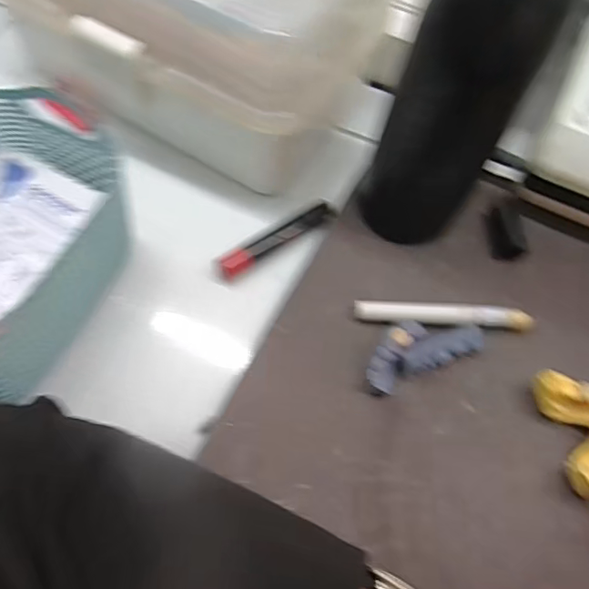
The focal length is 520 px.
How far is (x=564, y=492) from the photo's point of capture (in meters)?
0.299

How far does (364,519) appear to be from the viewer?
0.918ft

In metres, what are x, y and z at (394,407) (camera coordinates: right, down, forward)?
(0.058, 0.067, 0.311)

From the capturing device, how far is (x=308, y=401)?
30.7 centimetres

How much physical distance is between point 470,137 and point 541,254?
112mm

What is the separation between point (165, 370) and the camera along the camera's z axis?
0.319 m

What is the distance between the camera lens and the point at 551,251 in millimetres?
366

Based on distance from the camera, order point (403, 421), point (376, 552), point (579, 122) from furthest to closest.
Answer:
point (579, 122), point (403, 421), point (376, 552)

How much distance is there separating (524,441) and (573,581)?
0.072 m

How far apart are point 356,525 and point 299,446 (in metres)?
0.050

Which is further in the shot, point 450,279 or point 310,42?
point 450,279

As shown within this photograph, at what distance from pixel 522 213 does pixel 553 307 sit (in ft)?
0.220

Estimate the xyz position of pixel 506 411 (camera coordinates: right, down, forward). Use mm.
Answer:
(125, 69, 319)

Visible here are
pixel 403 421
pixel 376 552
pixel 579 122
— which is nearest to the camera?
pixel 376 552

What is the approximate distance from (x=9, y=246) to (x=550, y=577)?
34.6 centimetres

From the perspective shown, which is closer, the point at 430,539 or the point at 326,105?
the point at 430,539

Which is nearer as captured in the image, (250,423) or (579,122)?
(250,423)

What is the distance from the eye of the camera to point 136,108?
0.358 metres

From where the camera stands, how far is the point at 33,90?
28.6 centimetres

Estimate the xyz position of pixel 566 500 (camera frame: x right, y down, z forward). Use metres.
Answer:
(0.149, 0.113, 0.298)

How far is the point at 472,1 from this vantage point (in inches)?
9.52

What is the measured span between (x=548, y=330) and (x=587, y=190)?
0.304 ft

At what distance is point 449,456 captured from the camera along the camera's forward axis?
305mm
